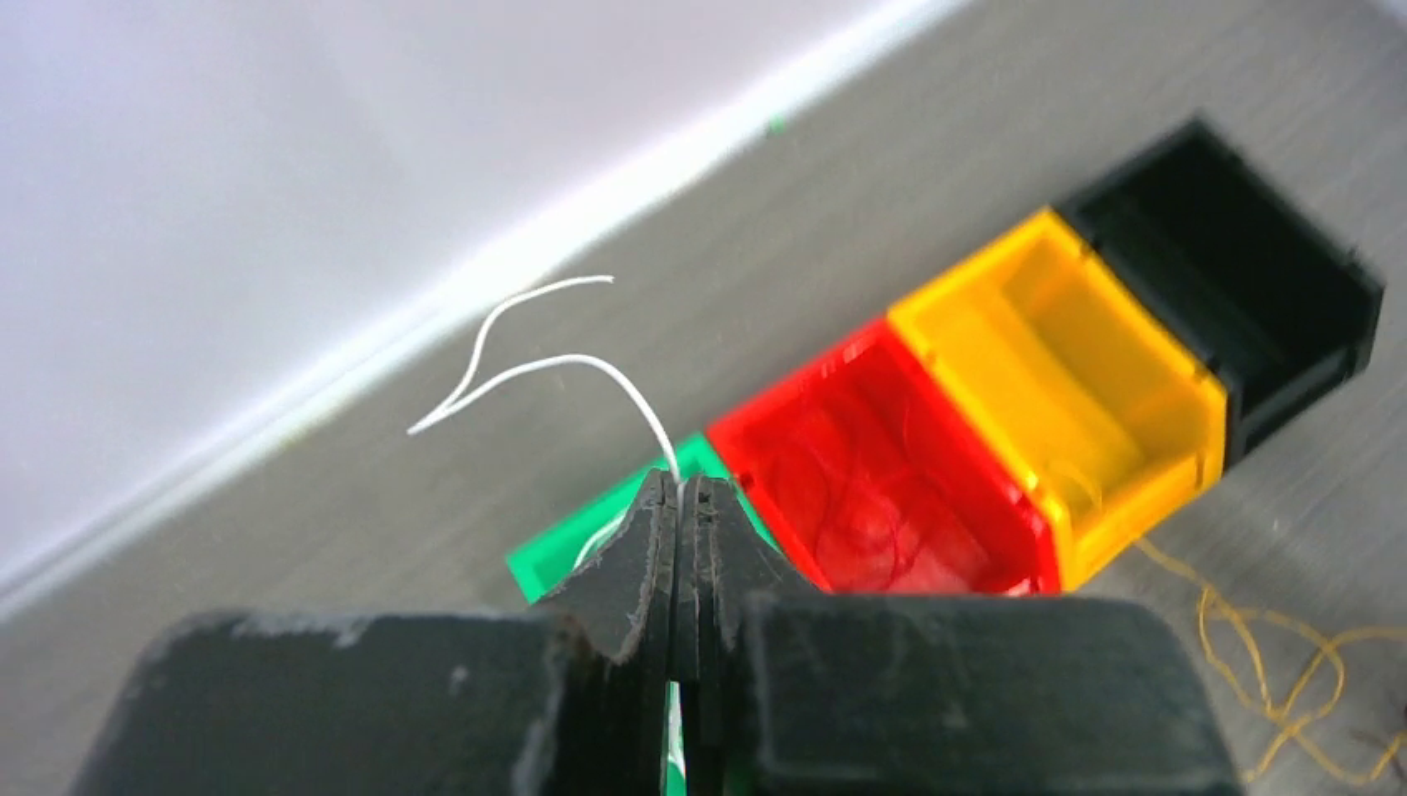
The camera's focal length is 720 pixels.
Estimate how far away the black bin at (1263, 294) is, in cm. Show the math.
Physical span ≈ 17.9 cm
Edge pixels: (1152, 146), (1319, 396)
Span in the image = sqrt((1319 - 1152)^2 + (396 - 146)^2) = 301 px
Distance = focal length * physical span / span in the image = 720 * 17.9 / 301 = 42.8 cm
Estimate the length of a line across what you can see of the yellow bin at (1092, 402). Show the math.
Physical span ≈ 18.3 cm
Edge pixels: (986, 247), (1163, 518)
Span in the image = sqrt((1163 - 986)^2 + (518 - 247)^2) = 324 px
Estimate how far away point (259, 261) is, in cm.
38.4
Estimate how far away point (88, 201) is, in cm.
30.6
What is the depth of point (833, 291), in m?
0.490
